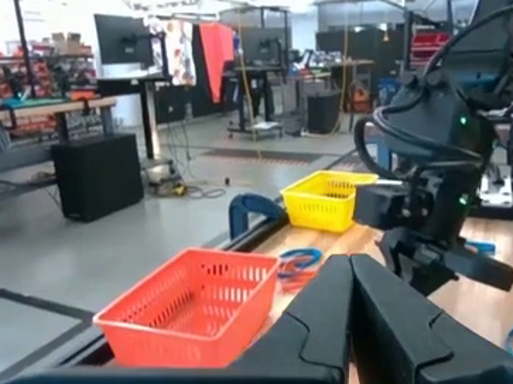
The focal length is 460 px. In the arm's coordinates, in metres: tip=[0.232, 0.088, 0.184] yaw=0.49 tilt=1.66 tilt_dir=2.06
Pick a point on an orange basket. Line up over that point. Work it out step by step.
Orange basket: pixel (187, 319)
Going straight down, the gripper lands: below the image
Error right in the image ≈ -0.144 m
Error up in the image ≈ 0.309 m
Image right, in the arm's axes = (cos(yaw), sin(yaw)) = (cos(0.49), sin(0.49)) = (0.882, 0.471)
Image up, in the arm's axes = (-sin(yaw), cos(yaw)) = (-0.471, 0.882)
Move = error right × image right + error up × image up = -0.144 × (0.882, 0.471) + 0.309 × (-0.471, 0.882) = (-0.273, 0.205) m
Target = tip + move = (0.232, 0.088) + (-0.273, 0.205) = (-0.041, 0.293) m
Length of the move = √((-0.273)² + 0.205²) = 0.341 m
Already lined up (within 0.02 m)? 0.341 ≥ 0.02, so no
